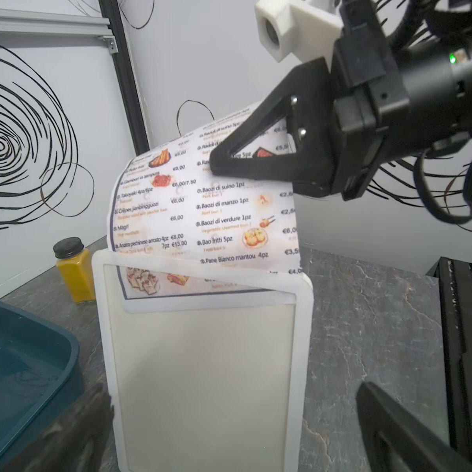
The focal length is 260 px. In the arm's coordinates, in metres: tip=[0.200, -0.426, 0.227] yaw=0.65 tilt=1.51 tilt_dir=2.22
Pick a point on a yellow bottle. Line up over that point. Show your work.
Yellow bottle: at (73, 256)
Spot straight below the gripper: below the picture
Gap right in the picture ≈ -0.267 m
Gap up in the picture ≈ 0.303 m
Picture right, in the arm's axes = (cos(yaw), sin(yaw)) = (cos(0.65), sin(0.65)) = (0.796, 0.605)
Picture up, in the arm's axes = (-sin(yaw), cos(yaw)) = (-0.605, 0.796)
Move = gap right · picture right + gap up · picture up = -0.267 · (0.796, 0.605) + 0.303 · (-0.605, 0.796) = (-0.396, 0.080) m
New position = tip + move = (0.200, -0.426) + (-0.396, 0.080) = (-0.196, -0.346) m
Length of the move = √((-0.396)² + 0.080²) = 0.404 m
Already lined up (within 0.02 m)? 0.404 ≥ 0.02, so no
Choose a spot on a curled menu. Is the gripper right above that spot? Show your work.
Curled menu: at (186, 213)
Spot straight below the gripper: below the picture
Gap right in the picture ≈ -0.030 m
Gap up in the picture ≈ 0.109 m
Picture right, in the arm's axes = (cos(yaw), sin(yaw)) = (cos(0.65), sin(0.65)) = (0.796, 0.605)
Picture up, in the arm's axes = (-sin(yaw), cos(yaw)) = (-0.605, 0.796)
Move = gap right · picture right + gap up · picture up = -0.030 · (0.796, 0.605) + 0.109 · (-0.605, 0.796) = (-0.090, 0.069) m
New position = tip + move = (0.200, -0.426) + (-0.090, 0.069) = (0.110, -0.357) m
Length of the move = √((-0.090)² + 0.069²) = 0.113 m
Lined up (within 0.02 m)? 0.113 ≥ 0.02, so no
